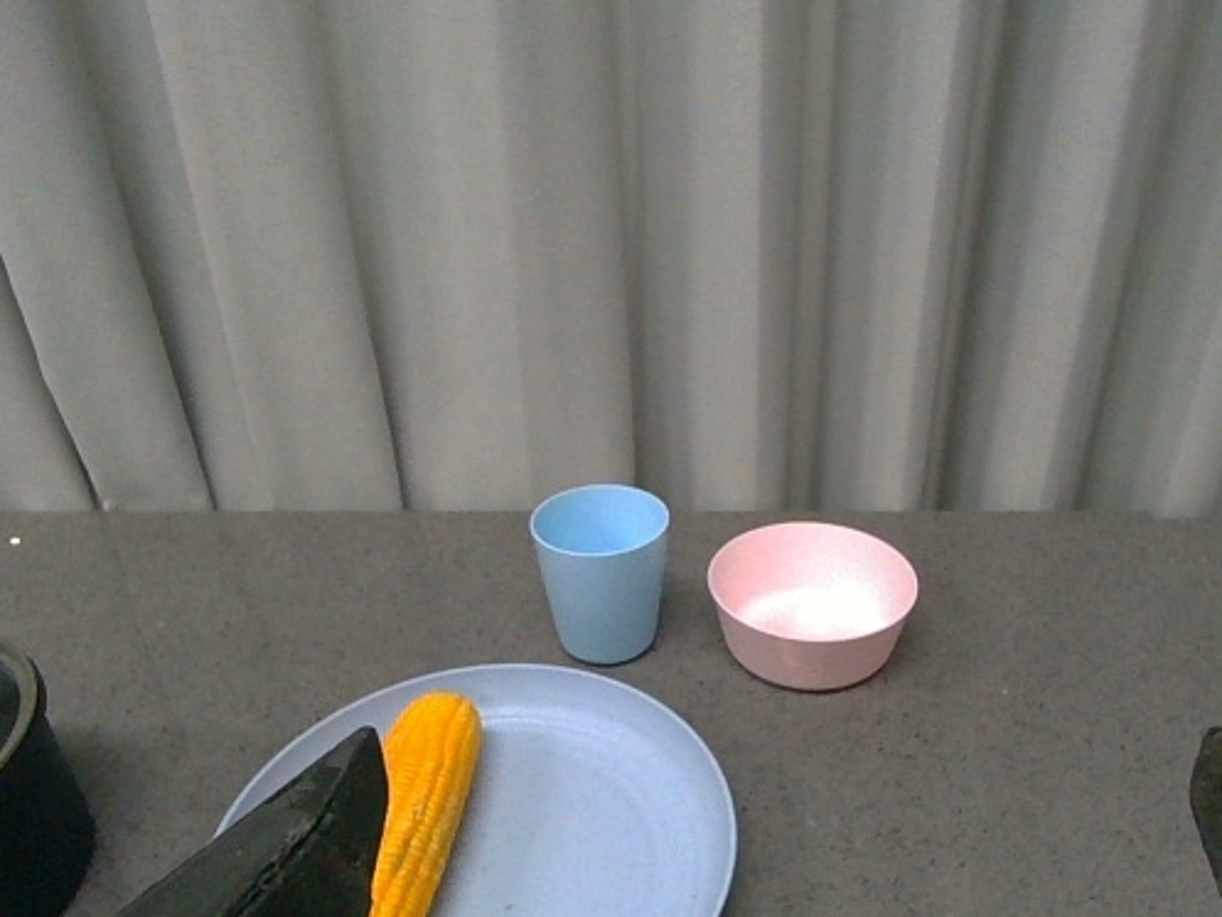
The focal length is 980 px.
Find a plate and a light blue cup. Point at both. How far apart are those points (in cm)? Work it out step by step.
Plate: pixel (586, 878), depth ≈ 42.5 cm
Light blue cup: pixel (598, 534), depth ≈ 58.1 cm
Offset across the image ≈ 15.0 cm
Depth offset = 58.1 - 42.5 = 15.6 cm
Total distance = √(offset across the image² + depth offset²) = √(15.0² + 15.6²) = 21.6 cm
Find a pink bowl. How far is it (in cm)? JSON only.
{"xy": [817, 596], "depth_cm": 60.7}
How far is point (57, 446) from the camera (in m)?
0.699
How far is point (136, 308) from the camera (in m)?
0.641
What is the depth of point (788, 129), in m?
0.593
